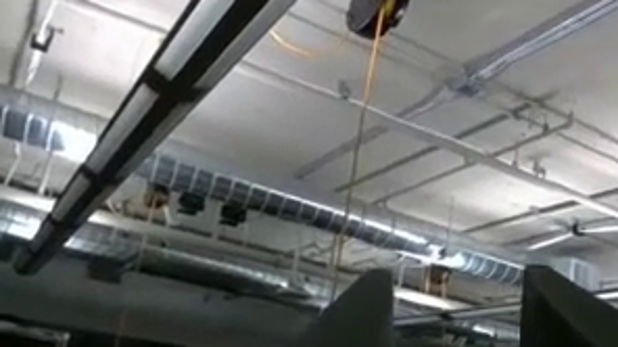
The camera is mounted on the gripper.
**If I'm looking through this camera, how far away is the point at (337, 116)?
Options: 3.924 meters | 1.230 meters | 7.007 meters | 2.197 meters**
3.924 meters

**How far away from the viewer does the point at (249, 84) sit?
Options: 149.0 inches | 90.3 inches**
149.0 inches

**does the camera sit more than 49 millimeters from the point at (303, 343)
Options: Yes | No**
Yes

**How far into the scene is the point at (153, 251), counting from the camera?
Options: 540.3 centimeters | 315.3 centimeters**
540.3 centimeters

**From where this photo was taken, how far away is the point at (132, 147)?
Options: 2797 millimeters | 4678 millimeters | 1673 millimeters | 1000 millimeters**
2797 millimeters

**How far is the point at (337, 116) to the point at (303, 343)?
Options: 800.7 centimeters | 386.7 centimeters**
386.7 centimeters

